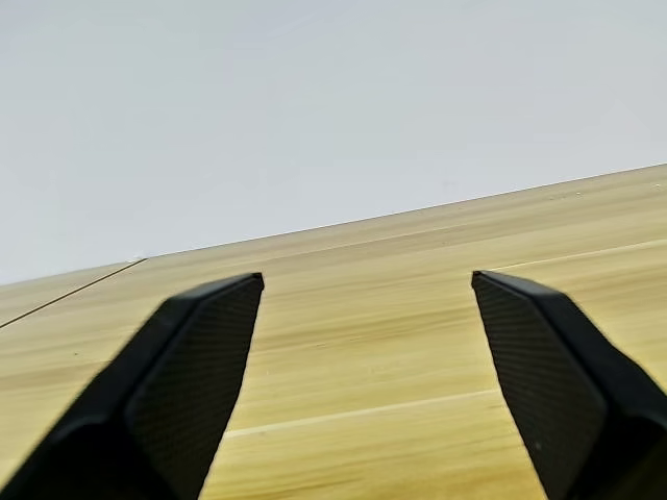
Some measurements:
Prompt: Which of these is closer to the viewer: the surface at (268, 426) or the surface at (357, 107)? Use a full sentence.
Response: Between the surface at (357, 107) and the surface at (268, 426), the nearer to the camera turns out to be the surface at (268, 426).

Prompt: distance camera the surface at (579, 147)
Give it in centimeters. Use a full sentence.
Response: From where the picture was taken, the surface at (579, 147) is about 59.9 cm away.

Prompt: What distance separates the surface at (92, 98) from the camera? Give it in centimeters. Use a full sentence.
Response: In this image, the depth of the surface at (92, 98) is roughly 57.7 cm.

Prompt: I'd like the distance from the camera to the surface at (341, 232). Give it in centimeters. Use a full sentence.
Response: The picture puts the surface at (341, 232) at a depth of 61.3 cm.

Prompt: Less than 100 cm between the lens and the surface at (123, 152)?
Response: Yes

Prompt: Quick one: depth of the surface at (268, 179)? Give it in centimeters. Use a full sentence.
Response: Along the camera's viewing axis, the surface at (268, 179) is 62.1 cm out.

